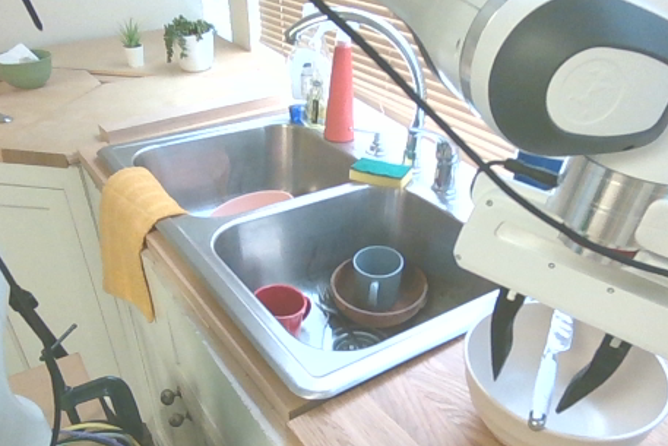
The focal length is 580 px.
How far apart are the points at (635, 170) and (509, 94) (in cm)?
10.6
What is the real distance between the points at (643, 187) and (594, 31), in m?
0.115
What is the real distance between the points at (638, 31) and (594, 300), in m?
0.201
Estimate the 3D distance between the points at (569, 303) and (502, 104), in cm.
19.0
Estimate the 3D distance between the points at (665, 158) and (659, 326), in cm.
12.5
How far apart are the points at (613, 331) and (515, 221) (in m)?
0.111
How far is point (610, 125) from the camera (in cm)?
30.7
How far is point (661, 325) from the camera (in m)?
0.405
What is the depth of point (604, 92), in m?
0.298
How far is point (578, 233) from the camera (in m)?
0.404
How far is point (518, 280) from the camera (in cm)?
45.4
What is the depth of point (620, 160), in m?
0.353
